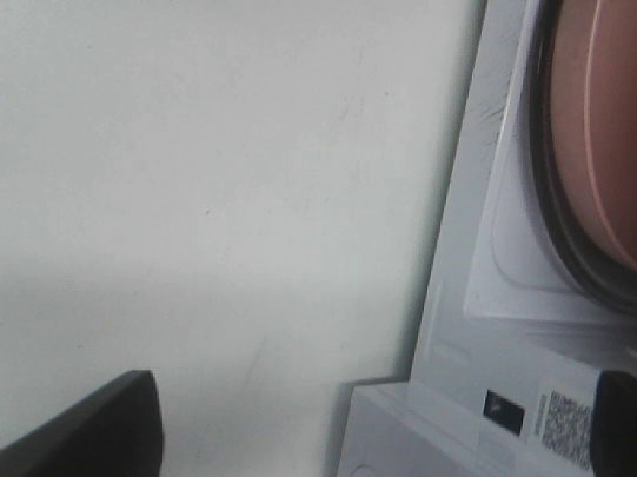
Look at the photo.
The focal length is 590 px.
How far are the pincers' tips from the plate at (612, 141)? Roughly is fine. 8 in
